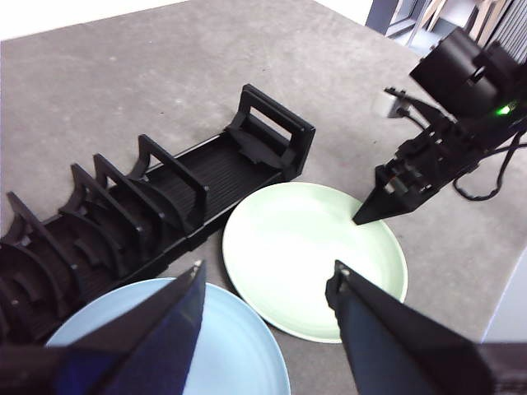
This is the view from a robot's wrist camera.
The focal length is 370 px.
In tool terms, how much left/right and up/down until the tool tip points at the blue plate seen at <222, 346> (inches)? Positive means right and up.
(-1.6, -6.7)
if the hand moves 20 inches straight ahead, does it still fall short of the green plate seen at <312, 246>
No.
How far forward along the gripper's axis does the blue plate seen at <222, 346> sit relative to the gripper's fingertips (inches)?
6.0
Which way should the end effector shift to line up with the green plate seen at <312, 246>, left or right?
right
